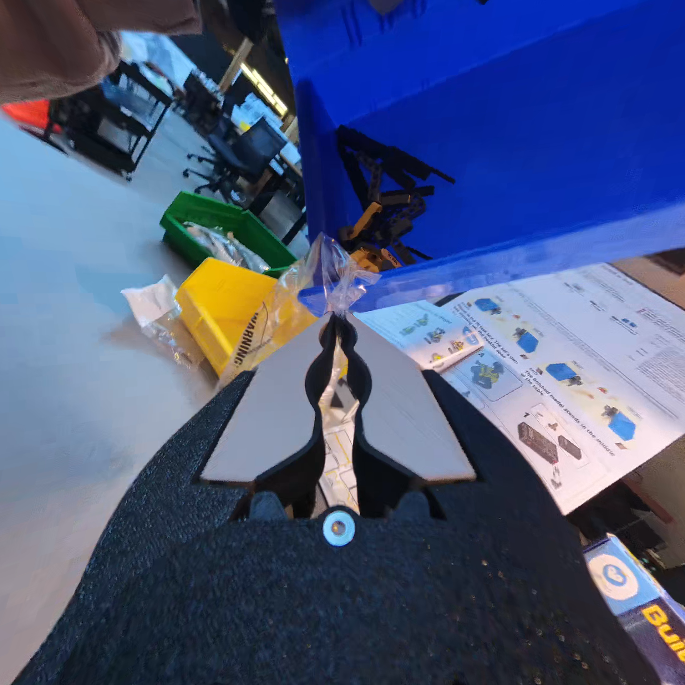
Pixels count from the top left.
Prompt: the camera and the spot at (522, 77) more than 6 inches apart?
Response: yes

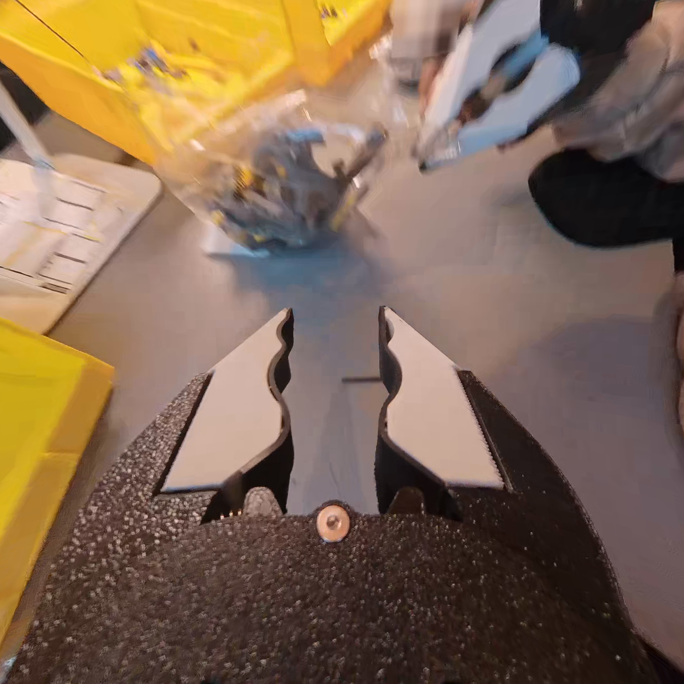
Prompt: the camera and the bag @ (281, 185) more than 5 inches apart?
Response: yes

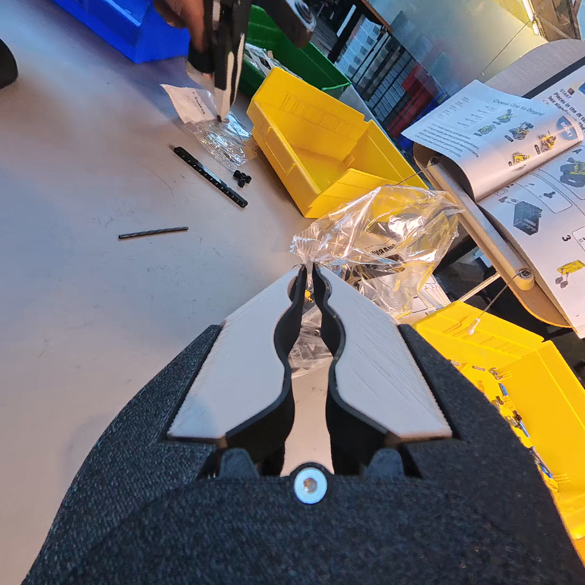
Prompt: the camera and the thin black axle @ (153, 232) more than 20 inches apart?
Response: no

